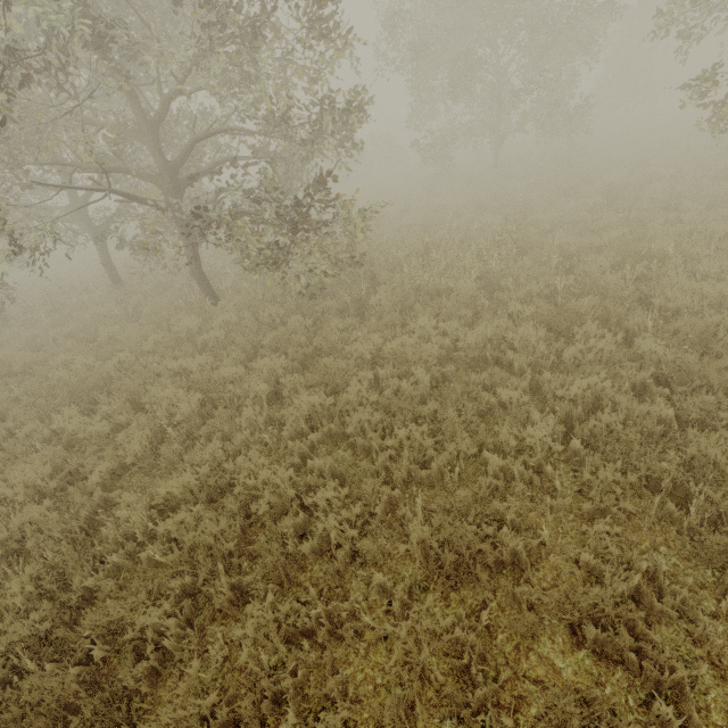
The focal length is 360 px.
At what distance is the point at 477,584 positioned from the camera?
10.1ft

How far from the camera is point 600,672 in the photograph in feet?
8.93

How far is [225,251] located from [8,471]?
1210cm

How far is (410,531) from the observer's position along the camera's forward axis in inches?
138

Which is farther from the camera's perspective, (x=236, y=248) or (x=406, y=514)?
(x=236, y=248)

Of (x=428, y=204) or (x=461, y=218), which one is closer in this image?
(x=461, y=218)

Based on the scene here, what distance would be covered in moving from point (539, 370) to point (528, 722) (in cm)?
430

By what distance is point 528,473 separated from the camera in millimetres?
4242

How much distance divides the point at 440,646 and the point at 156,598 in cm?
281

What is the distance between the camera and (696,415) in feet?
13.3

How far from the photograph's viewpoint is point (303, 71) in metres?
6.48

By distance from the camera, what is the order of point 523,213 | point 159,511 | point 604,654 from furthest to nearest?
point 523,213 > point 159,511 > point 604,654

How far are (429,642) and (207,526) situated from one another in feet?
7.66

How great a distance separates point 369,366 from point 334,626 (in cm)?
383

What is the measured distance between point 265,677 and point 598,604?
8.71 ft

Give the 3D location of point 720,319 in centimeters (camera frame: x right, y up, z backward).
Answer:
(501, 63, -511)

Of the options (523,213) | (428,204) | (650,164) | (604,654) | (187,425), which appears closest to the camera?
(604,654)

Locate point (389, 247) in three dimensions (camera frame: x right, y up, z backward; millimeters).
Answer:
(846, 3854, -12031)

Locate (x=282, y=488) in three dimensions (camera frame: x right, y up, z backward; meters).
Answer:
(-0.96, -1.48, -4.32)

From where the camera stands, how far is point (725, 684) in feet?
8.34

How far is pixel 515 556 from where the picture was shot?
3.43 metres

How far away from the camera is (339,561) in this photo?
140 inches
